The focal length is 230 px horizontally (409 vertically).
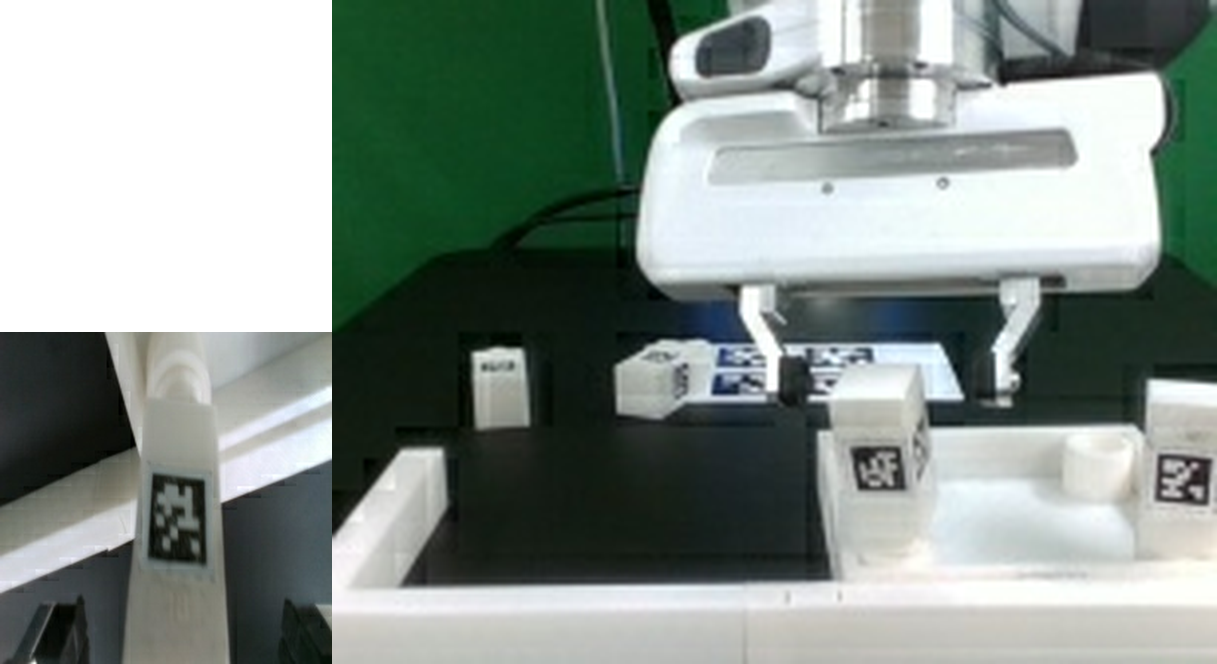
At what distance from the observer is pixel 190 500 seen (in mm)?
85

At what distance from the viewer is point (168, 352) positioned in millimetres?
111

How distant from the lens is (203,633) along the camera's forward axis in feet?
0.236

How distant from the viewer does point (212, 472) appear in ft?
0.295

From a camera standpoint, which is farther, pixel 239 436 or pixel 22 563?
pixel 22 563

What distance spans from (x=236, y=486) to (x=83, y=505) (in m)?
0.096

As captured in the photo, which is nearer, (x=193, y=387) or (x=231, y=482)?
(x=193, y=387)

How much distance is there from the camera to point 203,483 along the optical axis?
8.8cm

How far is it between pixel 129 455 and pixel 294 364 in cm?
10.6

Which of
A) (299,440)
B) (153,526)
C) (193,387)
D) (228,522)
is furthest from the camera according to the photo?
(228,522)

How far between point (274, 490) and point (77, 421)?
15.3cm

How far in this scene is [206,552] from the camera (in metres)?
0.080

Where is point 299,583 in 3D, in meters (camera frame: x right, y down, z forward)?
(0.144, 0.054, 0.258)

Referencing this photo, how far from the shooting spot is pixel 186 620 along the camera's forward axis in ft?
0.238

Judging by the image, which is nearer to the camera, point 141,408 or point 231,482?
point 141,408

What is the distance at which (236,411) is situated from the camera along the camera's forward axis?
13.5 centimetres

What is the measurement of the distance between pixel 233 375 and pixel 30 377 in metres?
0.119

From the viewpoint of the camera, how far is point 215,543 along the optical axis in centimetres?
8.1

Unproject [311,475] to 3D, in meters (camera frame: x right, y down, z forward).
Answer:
(0.115, -0.009, 0.189)

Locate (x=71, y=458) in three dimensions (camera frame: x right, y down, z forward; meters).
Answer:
(-0.066, -0.014, 0.161)

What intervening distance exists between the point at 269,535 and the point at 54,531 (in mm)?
179

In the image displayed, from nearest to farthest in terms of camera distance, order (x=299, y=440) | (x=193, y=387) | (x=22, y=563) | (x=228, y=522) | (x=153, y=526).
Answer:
(x=153, y=526) < (x=193, y=387) < (x=299, y=440) < (x=22, y=563) < (x=228, y=522)

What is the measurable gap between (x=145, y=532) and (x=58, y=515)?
0.096 metres
